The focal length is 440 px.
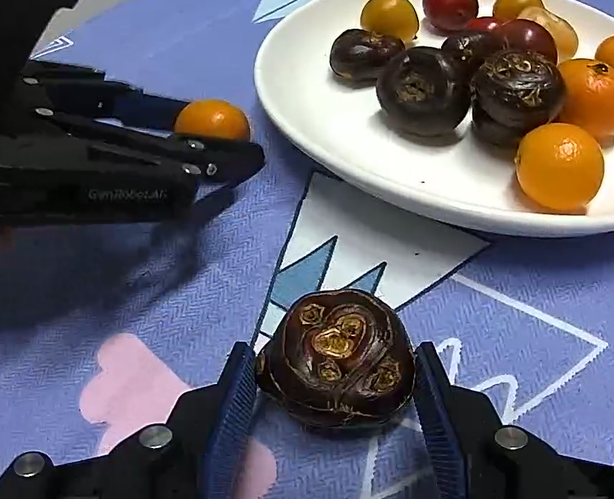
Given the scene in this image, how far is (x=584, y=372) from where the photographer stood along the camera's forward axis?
12.5 cm

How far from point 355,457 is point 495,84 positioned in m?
0.15

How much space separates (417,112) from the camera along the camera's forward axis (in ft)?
0.60

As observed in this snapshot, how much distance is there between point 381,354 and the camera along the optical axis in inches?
4.33

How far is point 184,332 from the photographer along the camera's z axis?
160 millimetres

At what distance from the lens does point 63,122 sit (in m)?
0.13

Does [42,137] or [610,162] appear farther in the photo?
[610,162]

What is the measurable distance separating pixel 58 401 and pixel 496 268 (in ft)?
0.58

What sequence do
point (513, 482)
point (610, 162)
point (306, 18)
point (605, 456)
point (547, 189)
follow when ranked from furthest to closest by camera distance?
point (306, 18), point (610, 162), point (547, 189), point (605, 456), point (513, 482)

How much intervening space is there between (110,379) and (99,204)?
0.222 feet

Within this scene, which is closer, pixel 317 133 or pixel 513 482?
pixel 513 482

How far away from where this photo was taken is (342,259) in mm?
172

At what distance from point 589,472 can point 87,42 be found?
0.50 m

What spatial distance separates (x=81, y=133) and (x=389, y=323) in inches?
4.67

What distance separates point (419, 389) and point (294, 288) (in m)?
0.07

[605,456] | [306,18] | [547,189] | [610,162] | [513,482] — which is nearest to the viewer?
[513,482]

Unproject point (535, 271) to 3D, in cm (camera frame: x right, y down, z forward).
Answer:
(8.7, 0.9, 15.3)

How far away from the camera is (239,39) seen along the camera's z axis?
320 mm

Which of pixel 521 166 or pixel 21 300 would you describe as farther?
pixel 21 300

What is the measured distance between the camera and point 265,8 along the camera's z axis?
361mm

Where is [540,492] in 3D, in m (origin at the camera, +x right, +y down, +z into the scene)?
(0.038, 0.041, 0.058)

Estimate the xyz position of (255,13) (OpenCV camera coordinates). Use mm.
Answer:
(-49, -212, 357)

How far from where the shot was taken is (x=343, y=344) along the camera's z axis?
0.368 feet
